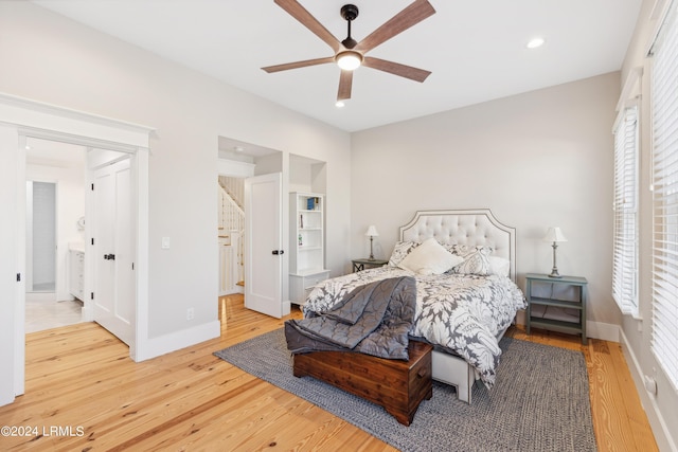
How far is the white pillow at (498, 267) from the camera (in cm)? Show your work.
Opposite edges: (499, 256), (499, 275)
Physical size ~ 23.5 cm
Size in the image = 275 - 256 = 19 px
Focal length ~ 300 px
Depth = focal length * physical size / size in the image = 300 * 23.5 / 19 = 371.1 cm
